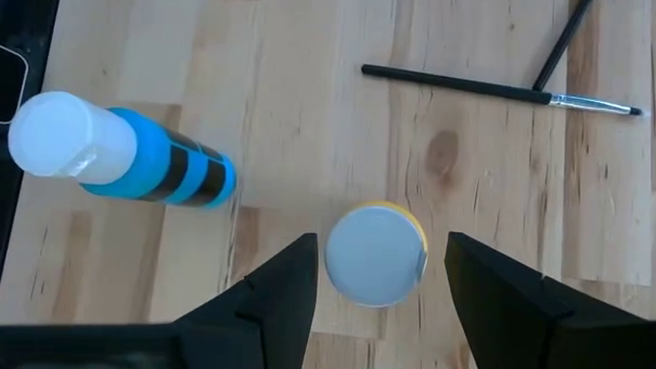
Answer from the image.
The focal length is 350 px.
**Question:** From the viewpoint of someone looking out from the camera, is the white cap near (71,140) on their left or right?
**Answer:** left

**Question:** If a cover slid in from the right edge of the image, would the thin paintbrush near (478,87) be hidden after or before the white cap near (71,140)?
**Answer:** before

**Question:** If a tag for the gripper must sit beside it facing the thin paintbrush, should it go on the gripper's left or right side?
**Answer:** right

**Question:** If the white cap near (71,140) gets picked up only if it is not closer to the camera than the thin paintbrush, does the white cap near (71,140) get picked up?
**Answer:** no

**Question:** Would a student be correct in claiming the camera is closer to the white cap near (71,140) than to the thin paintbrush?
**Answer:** yes

